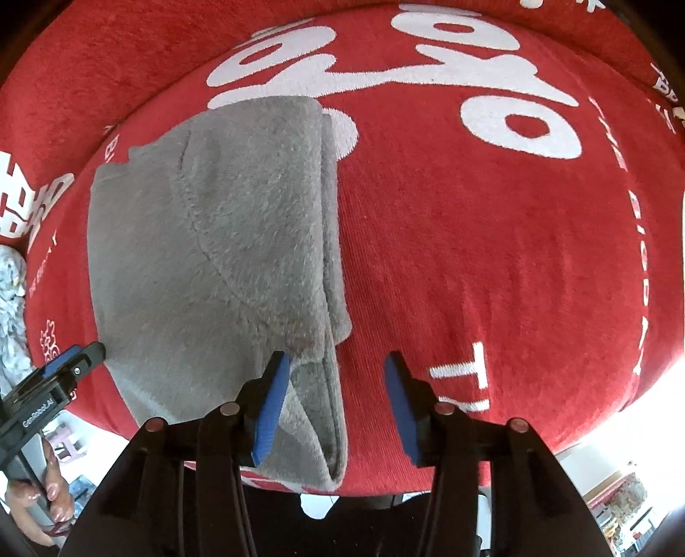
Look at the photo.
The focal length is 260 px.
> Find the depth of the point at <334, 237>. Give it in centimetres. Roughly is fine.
16 centimetres or so.
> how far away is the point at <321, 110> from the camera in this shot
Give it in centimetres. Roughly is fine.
15 centimetres from the camera.
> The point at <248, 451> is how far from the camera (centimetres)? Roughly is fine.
6 centimetres.
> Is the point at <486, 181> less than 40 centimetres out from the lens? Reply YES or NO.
YES.
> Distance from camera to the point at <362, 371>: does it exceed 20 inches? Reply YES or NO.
NO.
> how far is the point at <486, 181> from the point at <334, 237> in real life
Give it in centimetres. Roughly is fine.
Roughly 12 centimetres.
